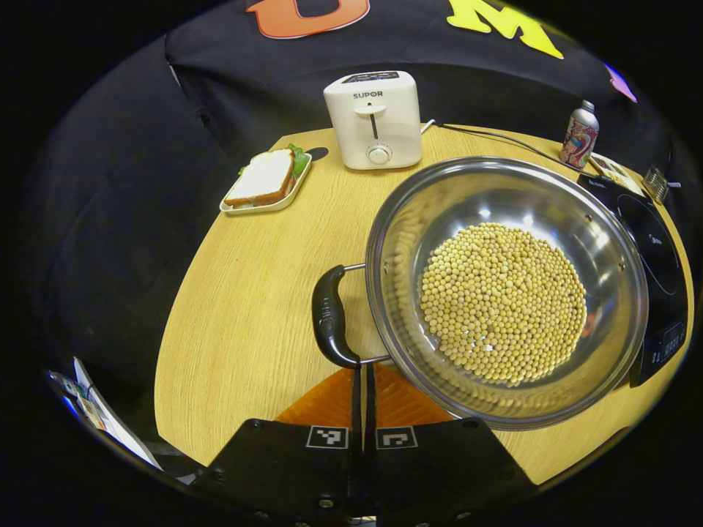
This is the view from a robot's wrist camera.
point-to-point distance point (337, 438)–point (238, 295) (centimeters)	23.1
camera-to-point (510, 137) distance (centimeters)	34.7
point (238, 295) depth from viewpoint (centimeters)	25.2
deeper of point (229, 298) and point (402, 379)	point (229, 298)
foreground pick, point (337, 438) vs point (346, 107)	point (337, 438)
